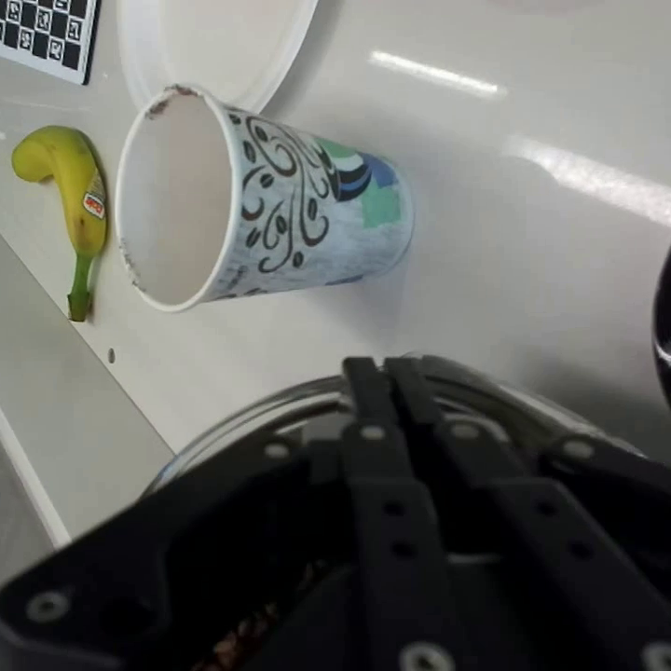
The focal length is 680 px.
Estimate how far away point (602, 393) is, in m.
0.25
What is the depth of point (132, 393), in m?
0.52
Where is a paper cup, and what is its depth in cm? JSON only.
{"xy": [303, 199], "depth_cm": 25.3}
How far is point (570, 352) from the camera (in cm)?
26.2
